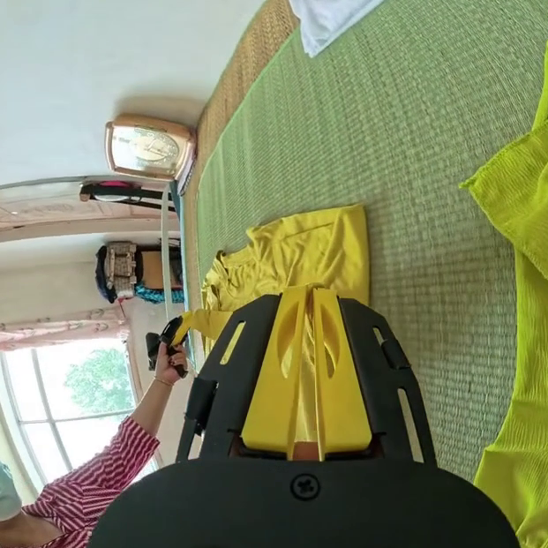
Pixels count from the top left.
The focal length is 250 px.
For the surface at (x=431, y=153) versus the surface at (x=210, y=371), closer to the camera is the surface at (x=210, y=371).
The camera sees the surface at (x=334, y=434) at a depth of 2.2 inches.
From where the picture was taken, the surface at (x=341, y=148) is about 9.6 inches away.
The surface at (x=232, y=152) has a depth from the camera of 20.8 inches.
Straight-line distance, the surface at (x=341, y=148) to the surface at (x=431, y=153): 4.3 inches.
